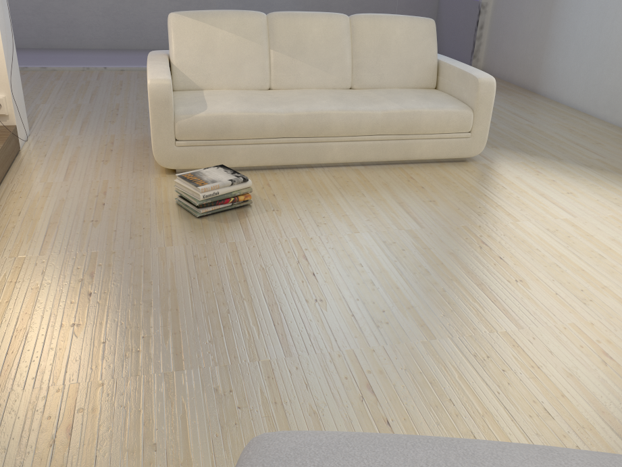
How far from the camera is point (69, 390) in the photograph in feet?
6.07

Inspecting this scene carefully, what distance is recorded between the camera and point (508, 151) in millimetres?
4291

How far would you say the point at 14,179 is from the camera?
3384 millimetres

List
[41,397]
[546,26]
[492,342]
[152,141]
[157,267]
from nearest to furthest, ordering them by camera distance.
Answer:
1. [41,397]
2. [492,342]
3. [157,267]
4. [152,141]
5. [546,26]

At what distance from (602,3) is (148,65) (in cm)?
395

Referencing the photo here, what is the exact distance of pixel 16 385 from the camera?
186cm

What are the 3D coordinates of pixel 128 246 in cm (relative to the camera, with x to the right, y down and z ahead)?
(-82, 6, 272)

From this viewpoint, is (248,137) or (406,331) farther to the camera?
(248,137)

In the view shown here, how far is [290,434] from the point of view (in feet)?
2.02

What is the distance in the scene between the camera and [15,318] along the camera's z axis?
218 centimetres

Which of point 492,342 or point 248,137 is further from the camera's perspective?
point 248,137

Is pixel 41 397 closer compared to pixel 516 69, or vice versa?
pixel 41 397

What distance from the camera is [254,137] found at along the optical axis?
357 cm

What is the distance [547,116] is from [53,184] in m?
4.09

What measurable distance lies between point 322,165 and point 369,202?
60cm

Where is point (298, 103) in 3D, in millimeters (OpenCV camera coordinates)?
(-79, -808, 3711)

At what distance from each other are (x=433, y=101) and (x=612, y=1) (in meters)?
2.36

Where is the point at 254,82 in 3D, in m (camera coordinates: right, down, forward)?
(-0.38, -1.00, 3.98)

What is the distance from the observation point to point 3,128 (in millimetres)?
3683

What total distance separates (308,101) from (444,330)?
2.00m

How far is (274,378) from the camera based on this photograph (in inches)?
76.4

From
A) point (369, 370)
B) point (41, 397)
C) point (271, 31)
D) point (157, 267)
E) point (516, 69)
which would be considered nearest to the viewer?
point (41, 397)

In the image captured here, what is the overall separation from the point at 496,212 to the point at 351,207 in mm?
793
